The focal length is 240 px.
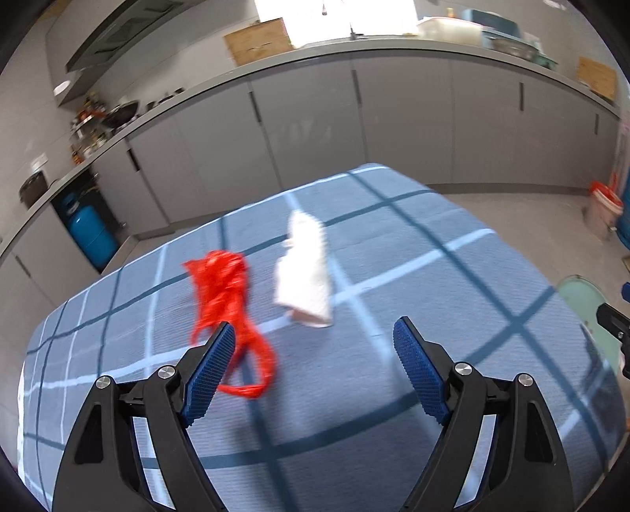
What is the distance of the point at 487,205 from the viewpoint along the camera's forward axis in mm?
970

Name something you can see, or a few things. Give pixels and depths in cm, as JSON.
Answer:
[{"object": "blue checked tablecloth", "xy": [393, 244], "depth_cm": 23.6}, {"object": "red plastic bag", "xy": [226, 299], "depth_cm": 19.7}, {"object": "white rolled cloth", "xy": [305, 271], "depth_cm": 19.3}]

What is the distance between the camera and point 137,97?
1206mm

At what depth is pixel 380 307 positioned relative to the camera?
0.624 feet

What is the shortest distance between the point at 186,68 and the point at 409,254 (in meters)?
1.83

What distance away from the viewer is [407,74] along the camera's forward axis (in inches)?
27.96

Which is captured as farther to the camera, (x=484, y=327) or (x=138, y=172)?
(x=138, y=172)

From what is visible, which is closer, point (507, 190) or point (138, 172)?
point (507, 190)

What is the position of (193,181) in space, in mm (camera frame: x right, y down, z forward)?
(-640, -413, 1158)

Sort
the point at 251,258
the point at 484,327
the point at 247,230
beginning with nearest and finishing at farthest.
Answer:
the point at 484,327 → the point at 251,258 → the point at 247,230

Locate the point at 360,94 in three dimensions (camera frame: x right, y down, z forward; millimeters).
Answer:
(194, -659, 808)

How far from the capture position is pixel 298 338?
187 mm

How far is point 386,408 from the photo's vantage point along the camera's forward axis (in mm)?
132

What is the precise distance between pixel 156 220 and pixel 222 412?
5.235ft

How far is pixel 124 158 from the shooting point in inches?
40.61

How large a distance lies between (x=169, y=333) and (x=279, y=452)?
15.8 cm

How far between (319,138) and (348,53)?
16.03 inches

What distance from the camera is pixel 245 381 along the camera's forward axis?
0.545 ft
